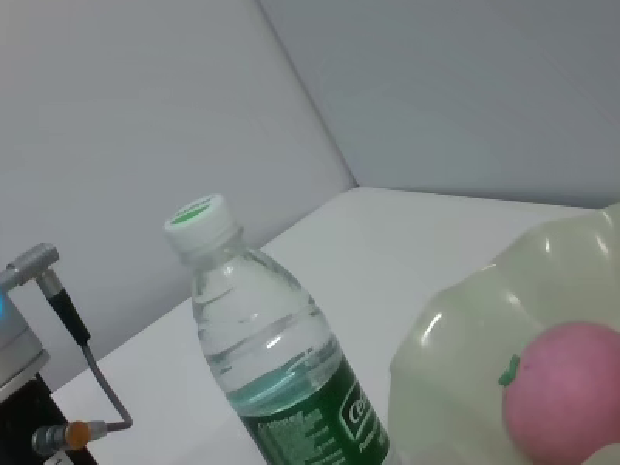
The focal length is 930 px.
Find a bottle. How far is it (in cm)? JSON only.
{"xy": [279, 365], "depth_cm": 42.6}
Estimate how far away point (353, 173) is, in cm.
92.3
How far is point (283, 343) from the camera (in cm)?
42.6
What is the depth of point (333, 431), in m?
0.434
